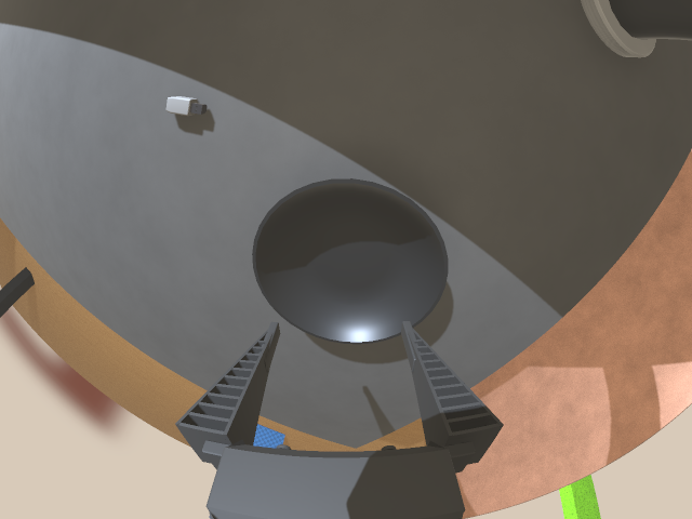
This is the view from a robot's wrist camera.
camera range to the bowl located at [349, 261] = 241 millimetres
depth at the plug located at [185, 106] = 172 millimetres
camera-to-surface at [418, 119] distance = 176 millimetres
